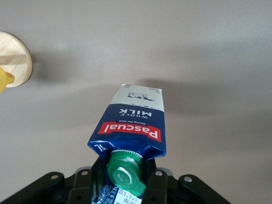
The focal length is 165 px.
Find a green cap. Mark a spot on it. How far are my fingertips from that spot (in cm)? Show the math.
Where the fingertips would meet: pixel (126, 166), depth ≈ 16.4 cm
Green cap: pixel (125, 173), depth ≈ 12.9 cm
Forward = object depth − fingertip depth = 12.9 − 16.4 = -3.5 cm
Right of the fingertips ≈ 0.1 cm
Down from the fingertips ≈ -0.7 cm
Straight-line distance = √(forward² + right² + down²) = √((-3.5)² + 0.1² + (-0.7)²) = 3.6 cm
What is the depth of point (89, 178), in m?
0.110
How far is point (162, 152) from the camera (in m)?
0.136
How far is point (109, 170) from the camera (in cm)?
13.4
